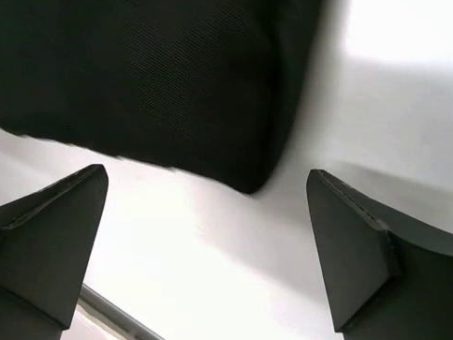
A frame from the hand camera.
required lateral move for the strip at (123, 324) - left
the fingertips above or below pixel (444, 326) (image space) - above
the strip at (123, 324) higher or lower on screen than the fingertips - lower
